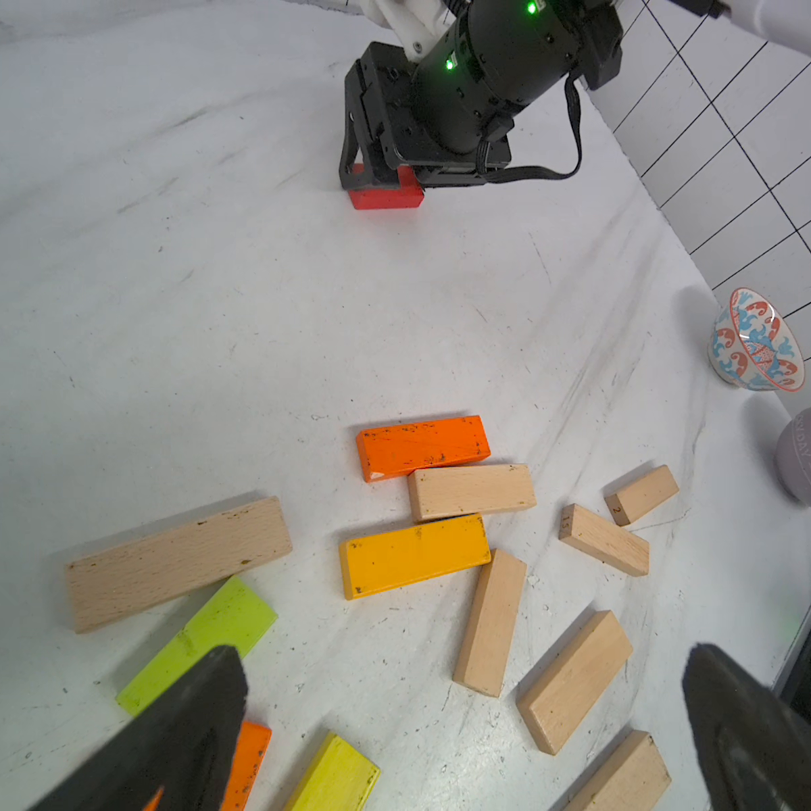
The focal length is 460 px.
Q: What's the remaining forward stroke to the yellow rectangular wooden block at (397, 559)?
A: About 133 mm
Q: Operator check: the green block at (234, 618) left or right of TCP?
A: Left
Q: Should you shift left or right to be lined up with the long natural-wood block at (144, 572)?
A: Left
Q: You're trying to reach the yellow rectangular wooden block at (397, 559). Move left or right?
A: Left
Q: how far forward must the claw go to be level with the green block at (234, 618)
A: About 86 mm
